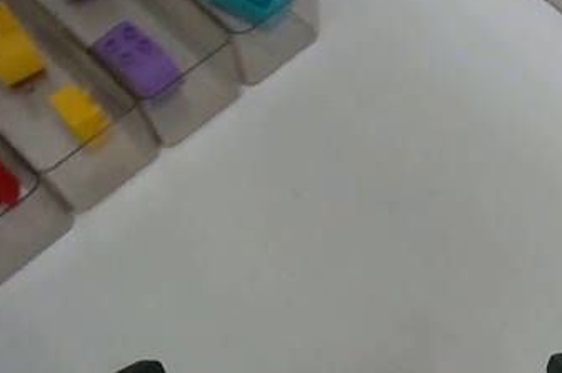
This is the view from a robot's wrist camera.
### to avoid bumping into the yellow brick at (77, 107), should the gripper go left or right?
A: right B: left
A

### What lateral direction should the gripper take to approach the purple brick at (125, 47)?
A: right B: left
B

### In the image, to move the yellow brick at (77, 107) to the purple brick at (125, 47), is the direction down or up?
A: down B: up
B

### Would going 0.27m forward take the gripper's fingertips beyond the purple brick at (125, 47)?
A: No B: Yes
A

